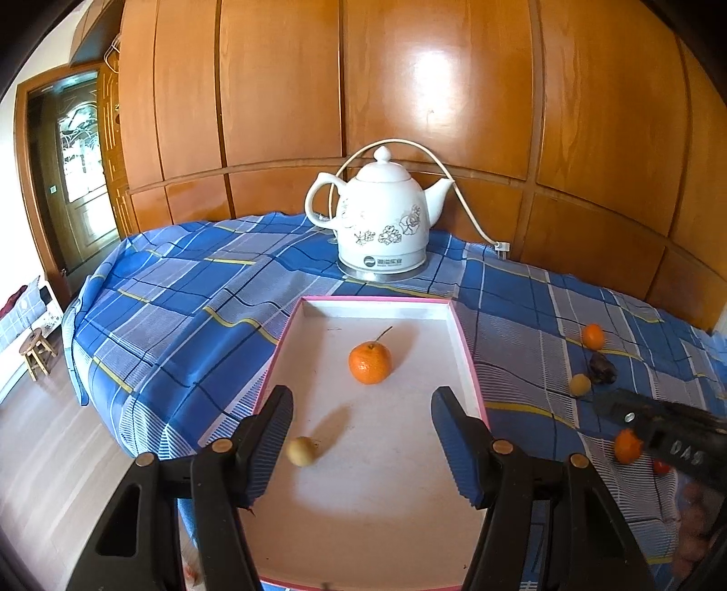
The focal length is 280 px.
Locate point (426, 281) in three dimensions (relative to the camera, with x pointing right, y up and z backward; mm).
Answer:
(100, 55, -420)

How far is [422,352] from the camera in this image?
29.8 cm

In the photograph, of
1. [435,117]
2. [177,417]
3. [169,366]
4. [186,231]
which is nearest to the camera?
[177,417]

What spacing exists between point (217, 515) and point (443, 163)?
0.576 m

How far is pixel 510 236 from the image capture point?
0.496 meters

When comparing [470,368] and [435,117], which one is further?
[435,117]

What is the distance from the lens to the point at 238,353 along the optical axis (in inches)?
11.17

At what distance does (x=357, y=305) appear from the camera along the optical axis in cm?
34.2

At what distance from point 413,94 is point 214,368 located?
558mm

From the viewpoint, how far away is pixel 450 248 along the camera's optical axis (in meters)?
0.526

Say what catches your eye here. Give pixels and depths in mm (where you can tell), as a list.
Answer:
- small stool (36, 352)
- white ceramic kettle (384, 218): 371 mm
- plug (501, 247): 486 mm
- small yellowish fruit (300, 451): 194 mm

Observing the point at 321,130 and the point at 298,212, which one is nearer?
the point at 321,130

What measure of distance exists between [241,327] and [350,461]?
0.206 m

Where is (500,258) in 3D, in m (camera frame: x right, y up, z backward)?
(0.274, 0.115, -0.494)

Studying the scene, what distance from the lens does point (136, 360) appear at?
0.288 metres

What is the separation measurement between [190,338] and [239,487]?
30.5cm

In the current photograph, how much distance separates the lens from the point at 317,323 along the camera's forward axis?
0.341 m

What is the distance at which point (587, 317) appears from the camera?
1.152ft
